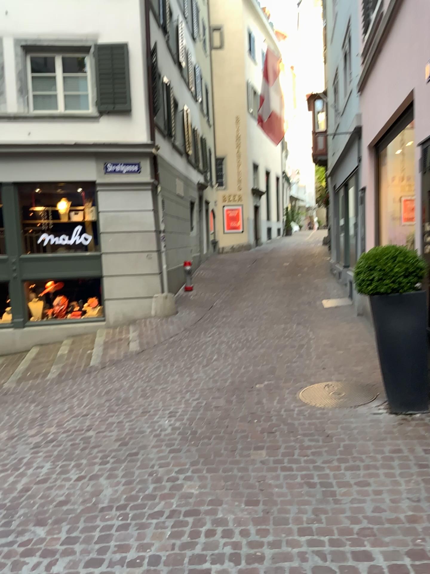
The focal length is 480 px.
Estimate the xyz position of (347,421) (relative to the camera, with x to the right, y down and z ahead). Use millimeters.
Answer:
(1031, 1090, 3691)

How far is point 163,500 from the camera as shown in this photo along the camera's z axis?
2.80 m

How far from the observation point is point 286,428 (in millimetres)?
3678

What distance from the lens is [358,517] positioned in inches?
96.0

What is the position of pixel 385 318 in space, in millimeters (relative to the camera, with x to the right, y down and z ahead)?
(1360, 299, 3785)

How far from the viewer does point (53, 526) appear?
2654 millimetres

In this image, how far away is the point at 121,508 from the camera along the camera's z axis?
9.06 feet

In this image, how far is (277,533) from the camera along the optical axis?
2369 millimetres

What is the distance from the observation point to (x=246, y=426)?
3803 mm

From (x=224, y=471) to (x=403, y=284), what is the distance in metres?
1.93

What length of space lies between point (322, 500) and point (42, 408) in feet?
11.0

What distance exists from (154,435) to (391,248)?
246cm

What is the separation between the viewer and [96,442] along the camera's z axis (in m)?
3.85

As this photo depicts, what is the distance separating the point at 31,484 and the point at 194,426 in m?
1.30

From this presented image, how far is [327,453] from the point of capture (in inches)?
126

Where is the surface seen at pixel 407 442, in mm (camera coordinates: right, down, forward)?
(1320, 1097, 3248)
